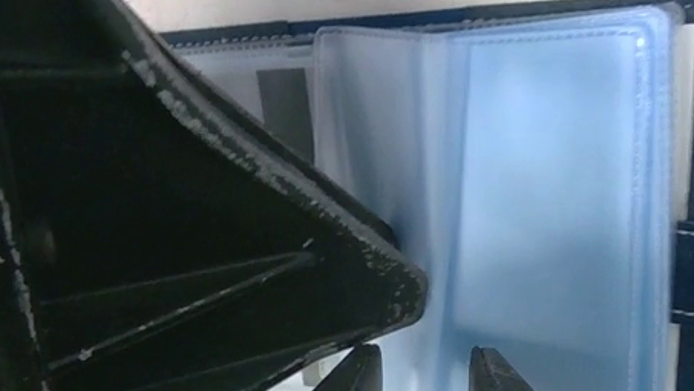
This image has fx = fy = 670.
1. Would shoving the wallet seen at (529, 126) rightward bring it closer to the middle of the picture?
no
2. Suppose someone pokes the wallet seen at (529, 126) so it slides left in the picture; does it go toward the centre or away from the centre of the frame?
toward the centre
